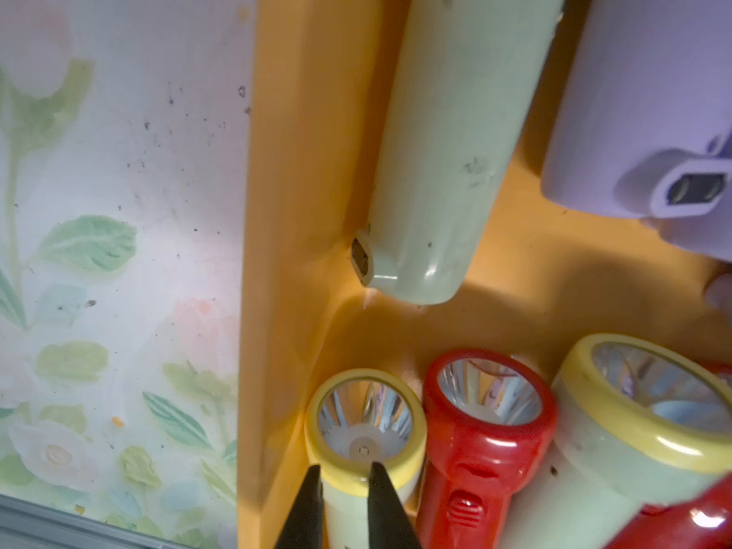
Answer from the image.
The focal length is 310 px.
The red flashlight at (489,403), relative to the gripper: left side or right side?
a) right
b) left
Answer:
a)
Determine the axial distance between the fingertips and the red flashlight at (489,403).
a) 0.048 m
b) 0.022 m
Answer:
b)
